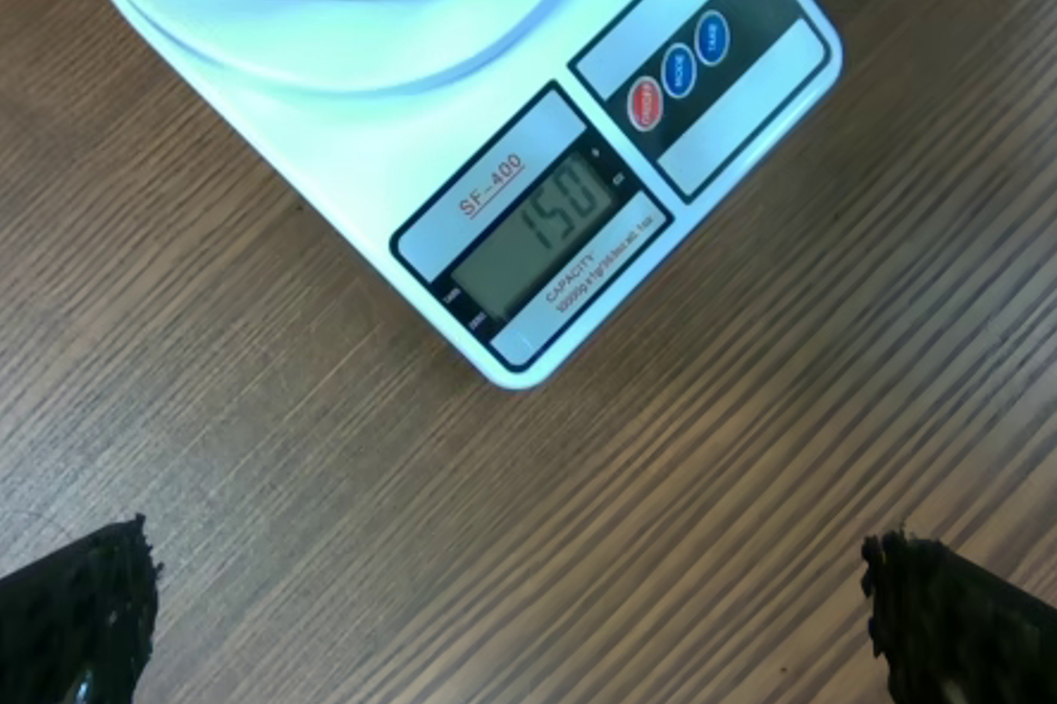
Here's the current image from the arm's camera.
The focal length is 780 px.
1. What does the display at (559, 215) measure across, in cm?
2.0cm
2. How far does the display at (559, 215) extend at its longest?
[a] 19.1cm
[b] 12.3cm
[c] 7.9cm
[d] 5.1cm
d
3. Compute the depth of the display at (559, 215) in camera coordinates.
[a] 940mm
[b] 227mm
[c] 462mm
b
